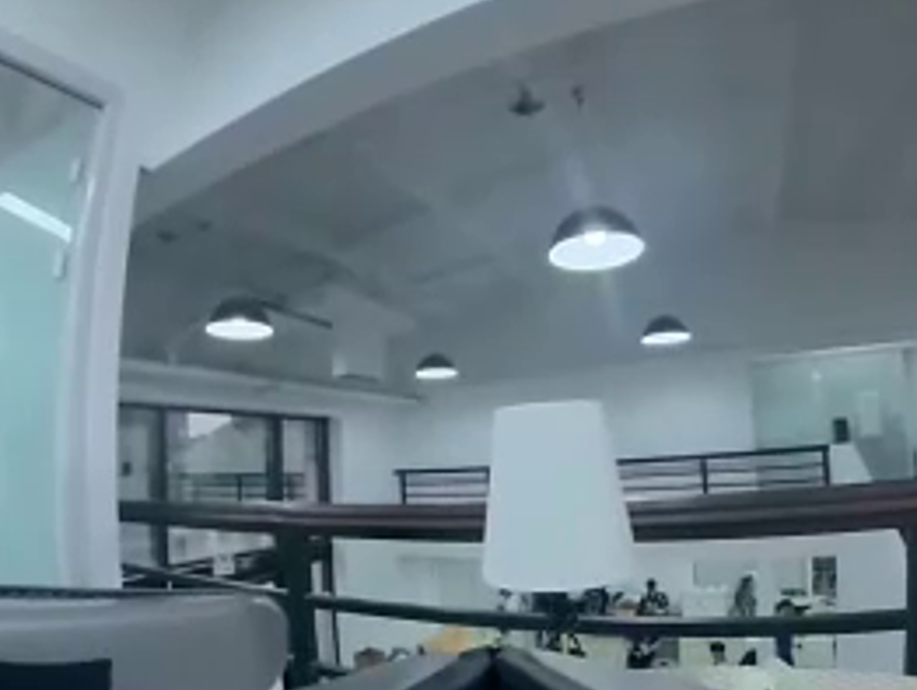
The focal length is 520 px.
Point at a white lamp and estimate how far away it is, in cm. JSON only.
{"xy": [554, 495], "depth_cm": 46.6}
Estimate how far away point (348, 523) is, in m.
1.148
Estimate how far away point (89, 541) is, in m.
1.315
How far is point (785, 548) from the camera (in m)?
4.618
